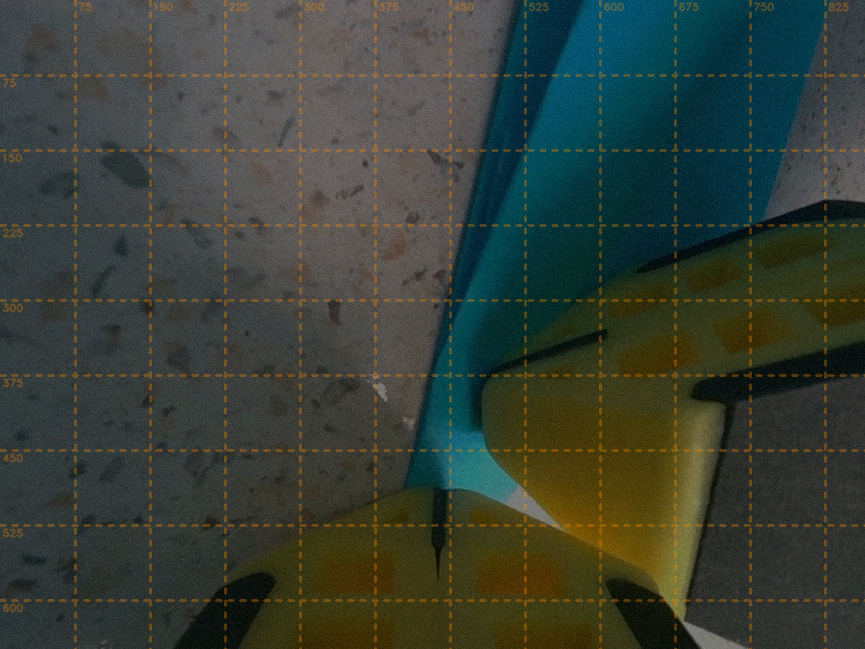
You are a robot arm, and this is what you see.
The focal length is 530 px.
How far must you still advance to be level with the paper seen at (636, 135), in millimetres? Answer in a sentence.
The gripper's remaining advance to be level with the paper seen at (636, 135) is 31 mm.
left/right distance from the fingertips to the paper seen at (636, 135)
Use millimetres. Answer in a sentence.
The TCP must translate sideways to align with the paper seen at (636, 135), by 34 mm right.
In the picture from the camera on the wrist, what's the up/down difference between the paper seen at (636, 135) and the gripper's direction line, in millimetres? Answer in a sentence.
On the wrist cam picture, the paper seen at (636, 135) is away from where the fingers aim, vertically, by 60 mm up.
